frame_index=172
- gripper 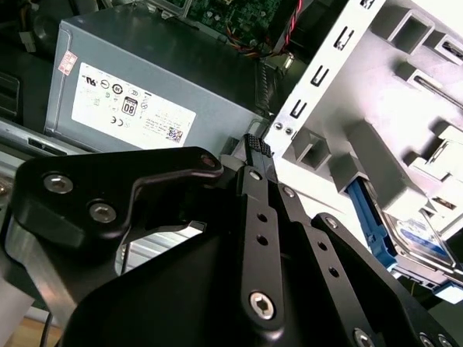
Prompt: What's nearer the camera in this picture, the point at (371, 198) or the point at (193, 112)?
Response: point at (193, 112)

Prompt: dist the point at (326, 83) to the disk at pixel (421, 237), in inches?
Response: 9.0

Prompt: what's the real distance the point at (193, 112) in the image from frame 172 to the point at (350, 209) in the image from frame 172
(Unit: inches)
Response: 12.6

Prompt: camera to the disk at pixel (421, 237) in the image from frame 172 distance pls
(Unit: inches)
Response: 12.2

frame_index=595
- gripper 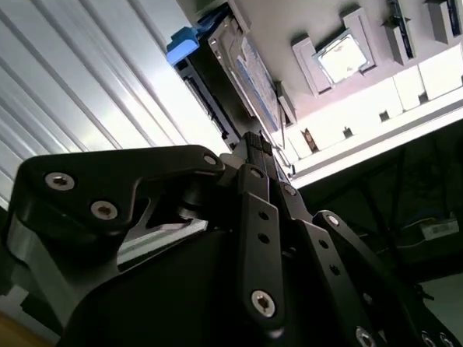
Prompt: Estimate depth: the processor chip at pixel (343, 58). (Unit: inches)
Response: 10.8

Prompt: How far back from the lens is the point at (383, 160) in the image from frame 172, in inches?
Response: 11.5

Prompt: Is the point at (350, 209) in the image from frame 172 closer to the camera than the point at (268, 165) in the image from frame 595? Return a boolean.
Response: False

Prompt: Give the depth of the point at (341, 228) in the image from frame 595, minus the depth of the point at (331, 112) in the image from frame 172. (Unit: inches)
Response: -9.4

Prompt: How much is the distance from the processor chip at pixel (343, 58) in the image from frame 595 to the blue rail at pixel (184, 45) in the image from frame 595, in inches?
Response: 7.3

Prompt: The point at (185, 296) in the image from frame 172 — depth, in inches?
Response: 2.6

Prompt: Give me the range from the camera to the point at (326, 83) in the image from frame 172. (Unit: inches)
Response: 6.8

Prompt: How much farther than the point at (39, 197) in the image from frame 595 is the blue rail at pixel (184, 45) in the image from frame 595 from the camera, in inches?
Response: 2.9

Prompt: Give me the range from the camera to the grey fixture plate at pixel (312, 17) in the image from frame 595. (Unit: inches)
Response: 10.7

